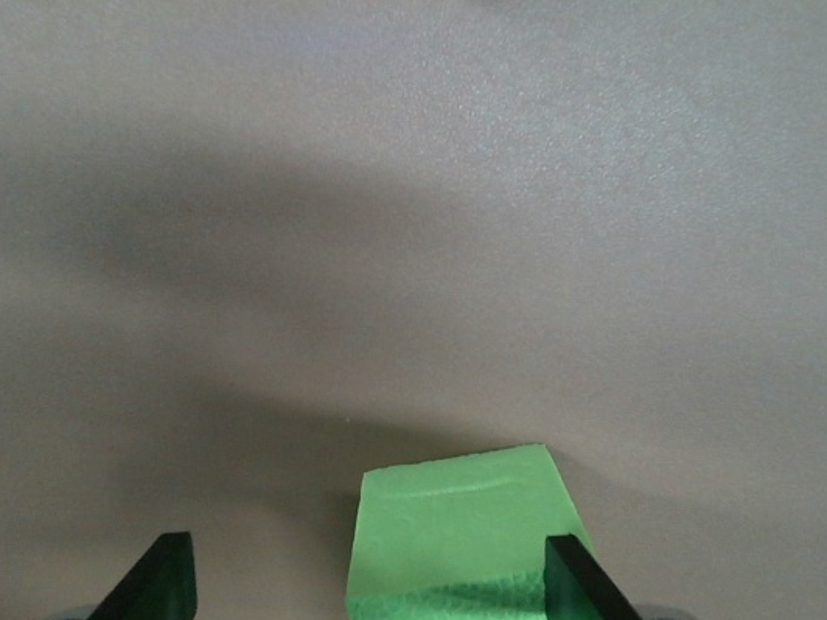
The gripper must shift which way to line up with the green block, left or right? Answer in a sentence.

To bring the tool in line with the green block, nudge it right.

